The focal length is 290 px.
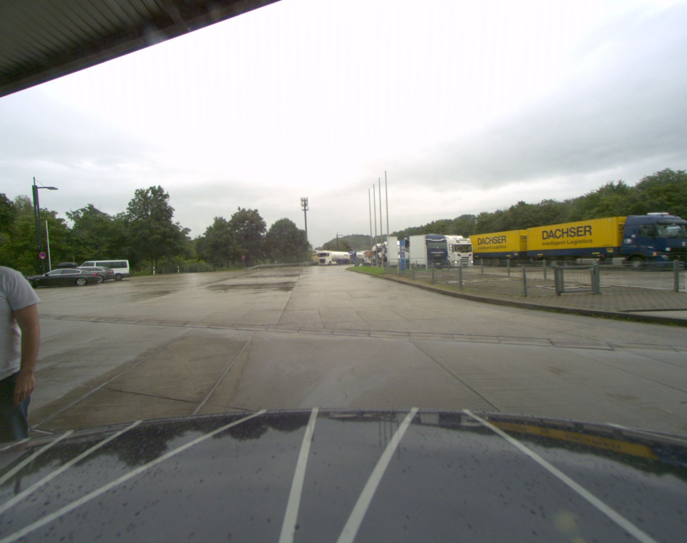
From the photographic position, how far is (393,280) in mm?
18508

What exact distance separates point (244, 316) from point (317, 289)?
7202mm

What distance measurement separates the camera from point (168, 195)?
1653 inches

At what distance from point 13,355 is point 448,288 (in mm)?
12968

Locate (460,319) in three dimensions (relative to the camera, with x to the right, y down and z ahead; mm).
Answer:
(2906, 1212, 7907)

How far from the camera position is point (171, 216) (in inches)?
1664

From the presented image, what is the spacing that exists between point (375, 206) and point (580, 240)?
1835cm

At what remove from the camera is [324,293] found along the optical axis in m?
13.5

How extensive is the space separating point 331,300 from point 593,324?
7441 millimetres

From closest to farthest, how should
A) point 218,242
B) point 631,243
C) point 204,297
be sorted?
point 204,297, point 631,243, point 218,242

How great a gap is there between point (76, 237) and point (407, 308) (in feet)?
143

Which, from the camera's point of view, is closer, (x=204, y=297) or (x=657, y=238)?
(x=204, y=297)

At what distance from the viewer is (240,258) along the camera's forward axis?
53.8 m

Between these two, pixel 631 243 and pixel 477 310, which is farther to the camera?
pixel 631 243

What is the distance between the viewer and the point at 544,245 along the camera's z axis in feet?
96.8

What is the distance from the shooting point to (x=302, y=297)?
12.2 m

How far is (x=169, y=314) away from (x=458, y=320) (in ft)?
27.4

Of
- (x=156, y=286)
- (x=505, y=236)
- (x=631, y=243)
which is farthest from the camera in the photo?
(x=505, y=236)

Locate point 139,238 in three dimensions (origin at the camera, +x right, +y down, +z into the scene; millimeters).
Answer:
(-28018, -4532, 37299)

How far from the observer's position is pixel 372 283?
18047 mm

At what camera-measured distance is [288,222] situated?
64.2m

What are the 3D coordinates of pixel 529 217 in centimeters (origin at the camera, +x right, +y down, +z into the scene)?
(2984, -888, 5119)

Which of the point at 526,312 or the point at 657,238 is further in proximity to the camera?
the point at 657,238
